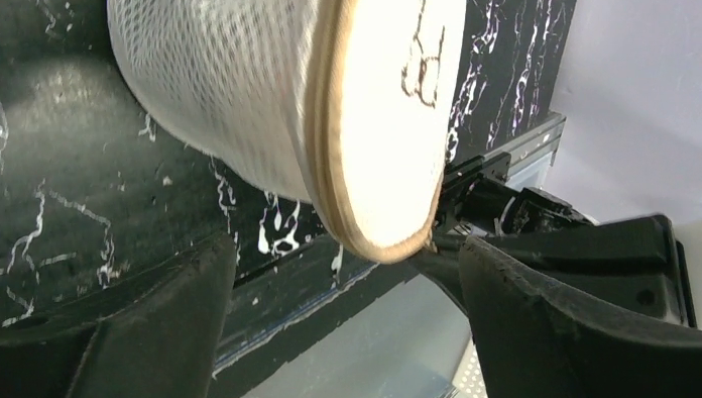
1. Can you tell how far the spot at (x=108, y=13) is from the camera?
The camera is 19.4 cm from the spot at (x=108, y=13).
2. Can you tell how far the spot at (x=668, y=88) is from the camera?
The camera is 58.8 cm from the spot at (x=668, y=88).
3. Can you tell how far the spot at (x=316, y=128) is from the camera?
The camera is 13.5 cm from the spot at (x=316, y=128).
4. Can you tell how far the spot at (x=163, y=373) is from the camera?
The camera is 9.5 cm from the spot at (x=163, y=373).
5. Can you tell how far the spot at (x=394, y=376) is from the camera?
The camera is 63.9 cm from the spot at (x=394, y=376).
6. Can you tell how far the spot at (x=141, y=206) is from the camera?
The camera is 25.2 cm from the spot at (x=141, y=206).
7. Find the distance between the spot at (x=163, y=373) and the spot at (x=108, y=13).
It comes to 17.2 cm.
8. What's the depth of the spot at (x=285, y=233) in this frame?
That's 34.8 cm.
